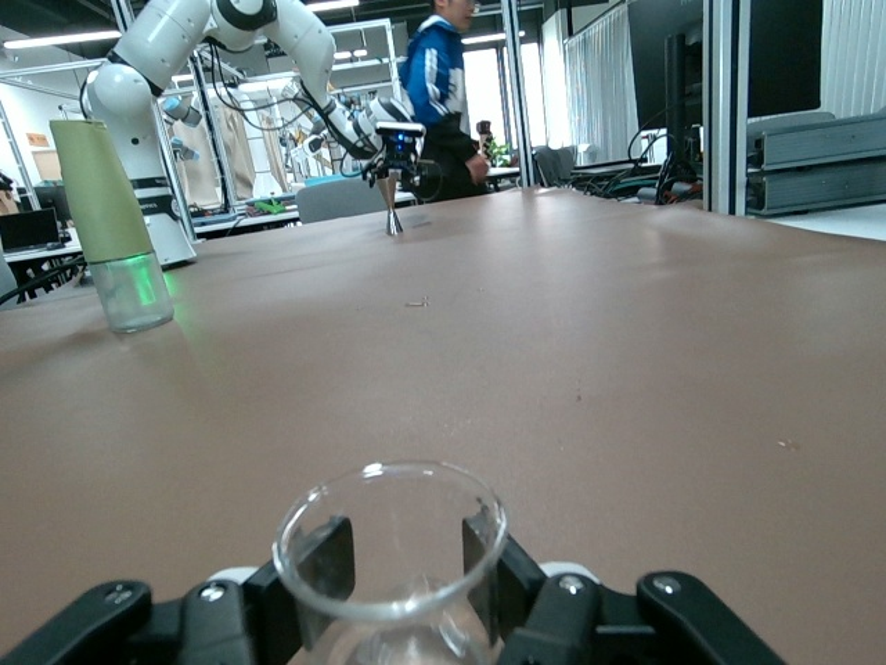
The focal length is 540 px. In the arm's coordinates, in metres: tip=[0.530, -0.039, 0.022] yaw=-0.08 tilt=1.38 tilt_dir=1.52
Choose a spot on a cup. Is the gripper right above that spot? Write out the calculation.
Cup: at (389, 550)
Going straight down, the gripper lands at: (411, 530)
Gap right in the picture ≈ -0.005 m
Gap up in the picture ≈ -0.011 m
Picture right, in the arm's axes = (cos(yaw), sin(yaw)) = (cos(-0.08), sin(-0.08)) = (0.997, -0.080)
Picture up, in the arm's axes = (-sin(yaw), cos(yaw)) = (0.080, 0.997)
Move = gap right × picture right + gap up × picture up = -0.005 × (0.997, -0.080) + (-0.011) × (0.080, 0.997) = (-0.006, -0.011) m
Goal = tip + move = (0.530, -0.039) + (-0.006, -0.011) = (0.524, -0.050) m
Distance to move = √((-0.006)² + (-0.011)²) = 0.013 m
Lined up (within 0.02 m)? 0.013 < 0.02, so yes
